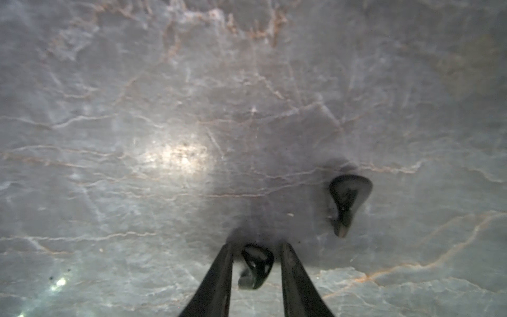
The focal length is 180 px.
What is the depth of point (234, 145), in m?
0.075
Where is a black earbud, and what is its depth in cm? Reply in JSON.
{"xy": [256, 265], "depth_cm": 9.2}
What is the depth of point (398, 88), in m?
0.066
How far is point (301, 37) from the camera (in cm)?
6.1
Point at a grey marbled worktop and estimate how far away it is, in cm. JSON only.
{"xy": [109, 82], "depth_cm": 6.7}
